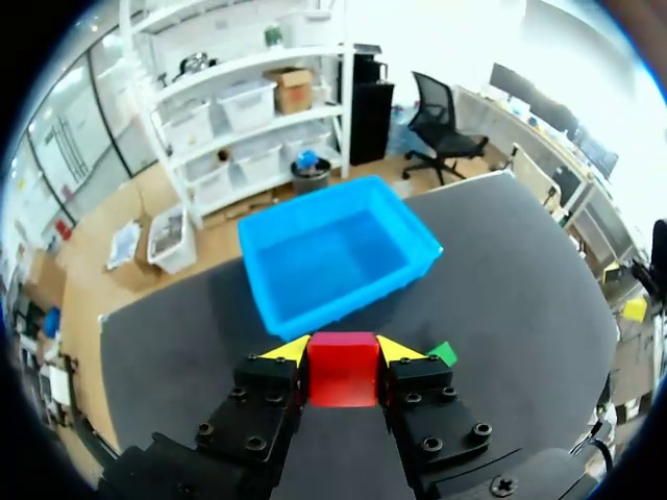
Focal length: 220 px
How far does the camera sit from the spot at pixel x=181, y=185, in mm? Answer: Around 1010 millimeters.
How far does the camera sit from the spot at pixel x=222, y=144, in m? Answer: It's about 0.934 meters away.
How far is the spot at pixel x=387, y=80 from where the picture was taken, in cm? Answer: Roughly 124.5 centimeters.
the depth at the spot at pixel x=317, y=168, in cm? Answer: Roughly 128.9 centimeters.
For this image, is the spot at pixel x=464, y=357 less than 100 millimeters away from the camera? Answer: No.
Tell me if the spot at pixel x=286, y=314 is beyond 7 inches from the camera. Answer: Yes.
